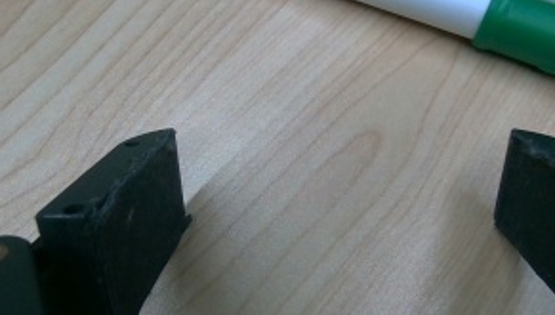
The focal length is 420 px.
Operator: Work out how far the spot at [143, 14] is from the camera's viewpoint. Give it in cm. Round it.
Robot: 13
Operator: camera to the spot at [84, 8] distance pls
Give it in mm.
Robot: 135
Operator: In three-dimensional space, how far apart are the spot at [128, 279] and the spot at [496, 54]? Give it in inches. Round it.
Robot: 5
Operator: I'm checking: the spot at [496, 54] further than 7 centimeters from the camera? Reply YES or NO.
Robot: YES
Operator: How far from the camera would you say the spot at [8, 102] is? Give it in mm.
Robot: 122
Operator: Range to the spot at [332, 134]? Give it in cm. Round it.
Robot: 11
